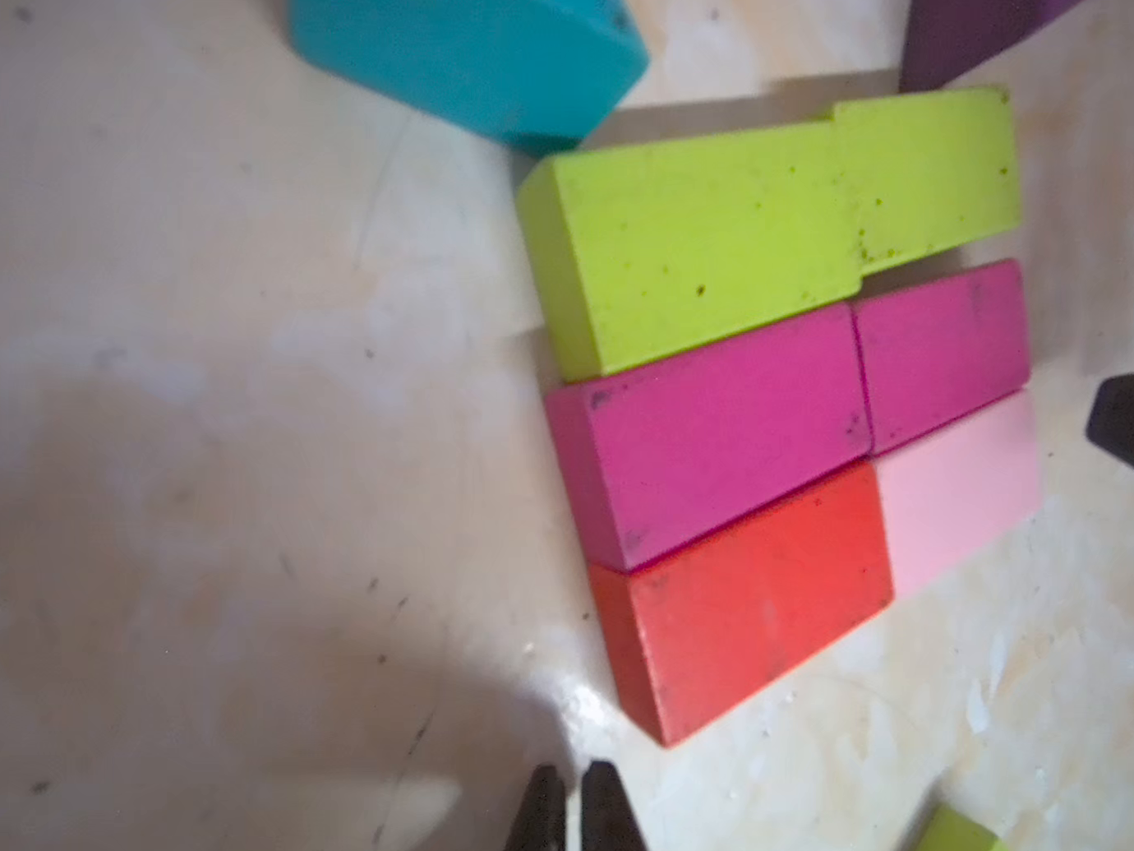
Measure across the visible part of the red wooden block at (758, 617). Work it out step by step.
Physical size ≈ 3.0 cm
Edges: (724, 528), (780, 675)
Size in the image = √((780 − 724)² + (675 − 528)²) = 157 px
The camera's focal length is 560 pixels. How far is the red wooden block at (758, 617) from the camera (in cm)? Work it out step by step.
Distance = focal length × physical size ÷ size in the image = 560 × 3.0 ÷ 157 = 10.7 cm
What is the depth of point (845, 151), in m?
0.102
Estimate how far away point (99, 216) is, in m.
0.067
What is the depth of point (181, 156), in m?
0.070
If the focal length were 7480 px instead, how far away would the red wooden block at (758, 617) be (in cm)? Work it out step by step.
Distance = focal length × physical size ÷ size in the image = 7480 × 3.0 ÷ 157 = 142.9 cm
